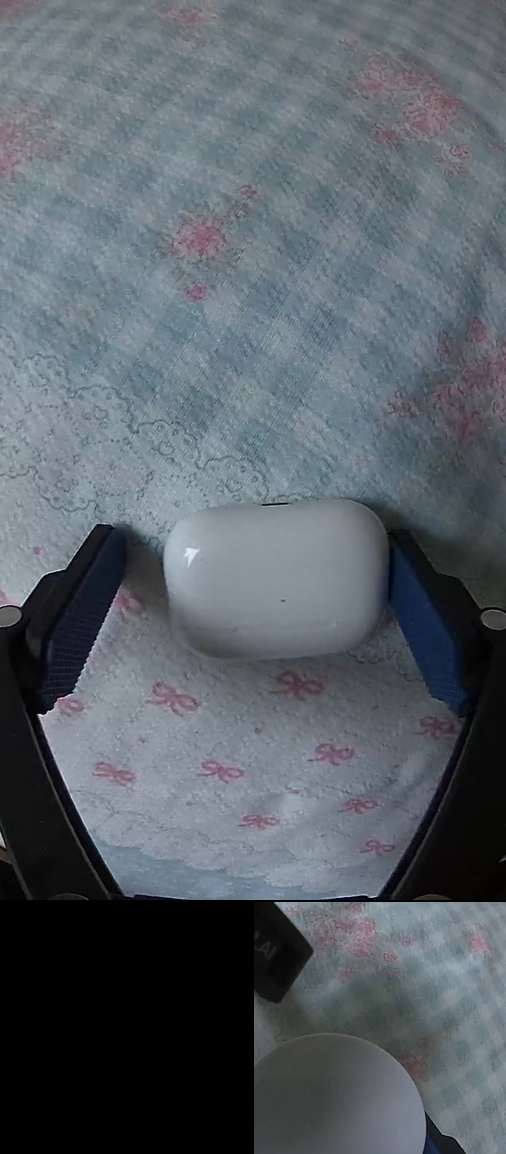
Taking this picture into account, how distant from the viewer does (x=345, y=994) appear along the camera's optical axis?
0.443 feet

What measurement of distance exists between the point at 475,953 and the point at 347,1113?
0.451ft

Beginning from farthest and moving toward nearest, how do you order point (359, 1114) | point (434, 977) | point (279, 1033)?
point (434, 977)
point (279, 1033)
point (359, 1114)

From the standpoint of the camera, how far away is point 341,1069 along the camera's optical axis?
8.8cm

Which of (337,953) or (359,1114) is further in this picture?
(337,953)

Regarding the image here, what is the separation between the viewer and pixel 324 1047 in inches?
3.49

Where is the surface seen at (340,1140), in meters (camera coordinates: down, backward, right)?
(0.036, -0.081, -0.011)

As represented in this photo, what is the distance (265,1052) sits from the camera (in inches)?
4.59

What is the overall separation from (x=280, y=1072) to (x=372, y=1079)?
30 millimetres

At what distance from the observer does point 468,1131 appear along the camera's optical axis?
0.132 meters

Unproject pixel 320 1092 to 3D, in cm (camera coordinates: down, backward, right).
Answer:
(2.1, -8.4, -1.8)

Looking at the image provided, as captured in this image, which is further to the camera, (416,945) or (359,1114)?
(416,945)

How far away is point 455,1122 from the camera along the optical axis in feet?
0.432

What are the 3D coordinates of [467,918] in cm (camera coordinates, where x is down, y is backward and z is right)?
(-7.6, -17.8, 6.8)

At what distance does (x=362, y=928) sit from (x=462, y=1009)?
0.241 ft

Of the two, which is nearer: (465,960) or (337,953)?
(337,953)

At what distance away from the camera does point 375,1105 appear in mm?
87

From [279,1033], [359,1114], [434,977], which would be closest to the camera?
[359,1114]

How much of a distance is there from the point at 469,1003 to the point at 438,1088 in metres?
0.054

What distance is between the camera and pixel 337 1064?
0.088 meters

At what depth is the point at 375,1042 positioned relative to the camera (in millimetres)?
132

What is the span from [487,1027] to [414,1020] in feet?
0.163

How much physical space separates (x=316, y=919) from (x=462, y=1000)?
95 millimetres
